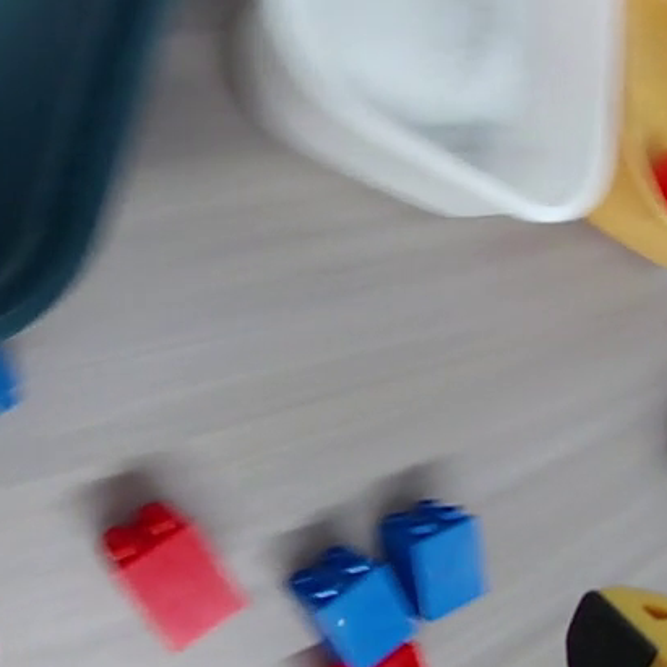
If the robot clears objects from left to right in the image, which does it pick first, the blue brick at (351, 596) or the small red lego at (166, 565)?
the small red lego
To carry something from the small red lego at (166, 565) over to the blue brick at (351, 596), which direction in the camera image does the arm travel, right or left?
right
